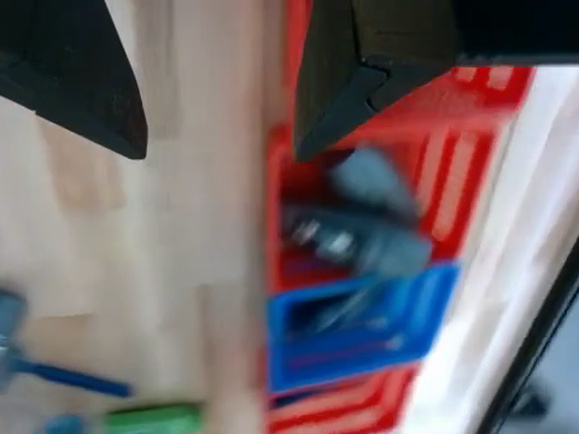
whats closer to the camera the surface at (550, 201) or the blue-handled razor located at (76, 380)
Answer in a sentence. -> It looks like the blue-handled razor located at (76, 380) is nearer.
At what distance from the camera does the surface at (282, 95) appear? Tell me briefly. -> Roughly 26.0cm.
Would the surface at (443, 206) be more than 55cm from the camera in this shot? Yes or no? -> no
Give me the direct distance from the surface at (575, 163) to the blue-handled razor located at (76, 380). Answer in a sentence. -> I get 49.2cm.
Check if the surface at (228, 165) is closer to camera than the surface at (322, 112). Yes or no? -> no
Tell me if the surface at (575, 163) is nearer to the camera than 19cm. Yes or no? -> no
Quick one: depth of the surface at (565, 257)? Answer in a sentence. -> Its depth is about 45.1cm.
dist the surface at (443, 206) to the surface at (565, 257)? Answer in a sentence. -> The distance is about 23.5cm.
